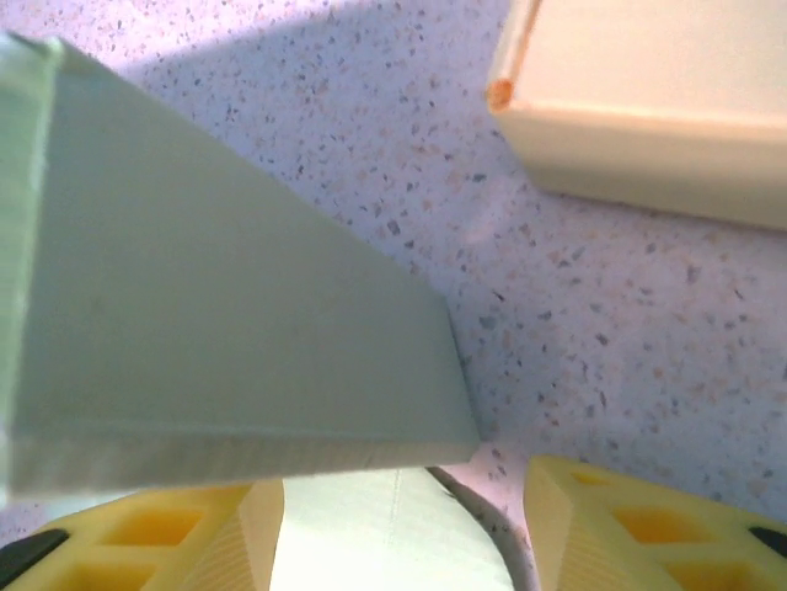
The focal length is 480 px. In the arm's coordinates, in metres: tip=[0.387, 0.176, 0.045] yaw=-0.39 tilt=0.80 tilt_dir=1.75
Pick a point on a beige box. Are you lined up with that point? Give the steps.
Beige box: pixel (637, 104)
Where the gripper would land if lowered vertically: (438, 467)
Error right in the image: about 0.047 m
Error up in the image: about 0.058 m
Image right, in the arm's axes = (cos(yaw), sin(yaw)) = (cos(-0.39), sin(-0.39)) = (0.925, -0.380)
Image up, in the arm's axes = (-sin(yaw), cos(yaw)) = (0.380, 0.925)
Move = error right * image right + error up * image up = 0.047 * (0.925, -0.380) + 0.058 * (0.380, 0.925) = (0.066, 0.036) m
New position = tip + move = (0.387, 0.176) + (0.066, 0.036) = (0.453, 0.212) m
Distance to move = sqrt(0.066^2 + 0.036^2) = 0.075 m
Lined up (within 0.02 m)? 0.075 >= 0.02, so no
